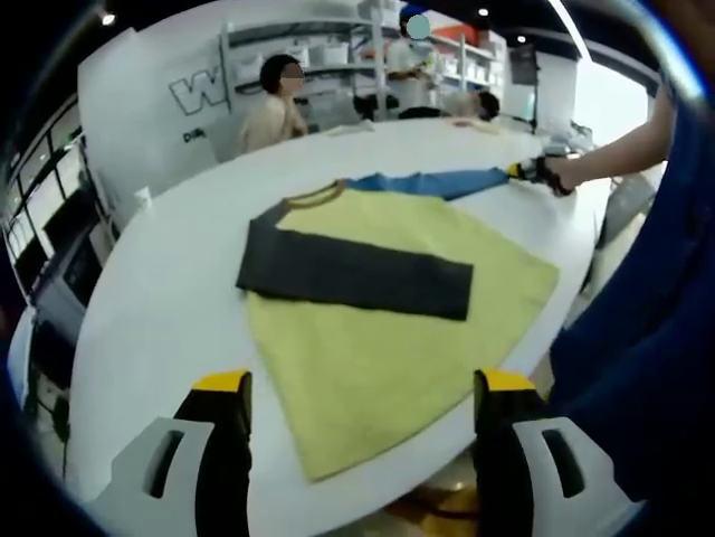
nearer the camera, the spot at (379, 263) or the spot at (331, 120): The spot at (379, 263)
